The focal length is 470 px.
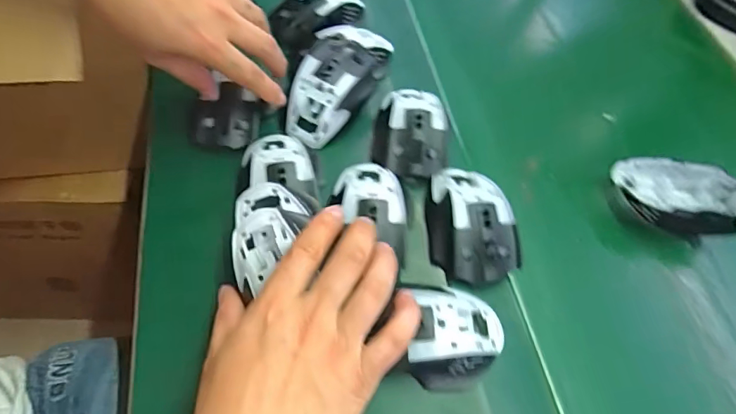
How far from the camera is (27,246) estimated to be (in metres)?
0.737

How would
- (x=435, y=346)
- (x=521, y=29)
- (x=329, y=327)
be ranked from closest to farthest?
(x=329, y=327) → (x=435, y=346) → (x=521, y=29)

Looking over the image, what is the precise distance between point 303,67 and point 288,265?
0.734ft

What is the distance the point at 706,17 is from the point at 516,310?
52.8cm

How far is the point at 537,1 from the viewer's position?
99.9 centimetres

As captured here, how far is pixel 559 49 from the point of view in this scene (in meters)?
0.982

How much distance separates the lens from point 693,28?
66.6cm

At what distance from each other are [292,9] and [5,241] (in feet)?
1.895

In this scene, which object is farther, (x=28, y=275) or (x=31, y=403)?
(x=28, y=275)

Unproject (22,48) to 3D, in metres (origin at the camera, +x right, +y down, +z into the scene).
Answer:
(-0.260, -0.119, 0.354)

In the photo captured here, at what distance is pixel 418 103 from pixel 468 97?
2.470 ft

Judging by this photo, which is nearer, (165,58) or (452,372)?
(452,372)

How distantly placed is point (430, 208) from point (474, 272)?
0.219ft

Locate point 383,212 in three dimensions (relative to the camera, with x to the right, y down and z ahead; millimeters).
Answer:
(13, 5, 385)

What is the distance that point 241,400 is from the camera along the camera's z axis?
249mm

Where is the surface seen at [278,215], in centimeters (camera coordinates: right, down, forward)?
(-6.6, 0.6, 34.4)

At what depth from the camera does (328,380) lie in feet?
0.854

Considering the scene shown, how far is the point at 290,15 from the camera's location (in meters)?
0.527

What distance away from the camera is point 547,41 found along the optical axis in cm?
100.2

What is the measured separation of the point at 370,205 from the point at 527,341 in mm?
166

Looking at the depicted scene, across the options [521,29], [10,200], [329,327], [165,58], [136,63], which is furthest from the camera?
[521,29]

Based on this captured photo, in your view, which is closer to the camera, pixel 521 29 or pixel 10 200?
pixel 10 200

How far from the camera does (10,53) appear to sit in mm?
351
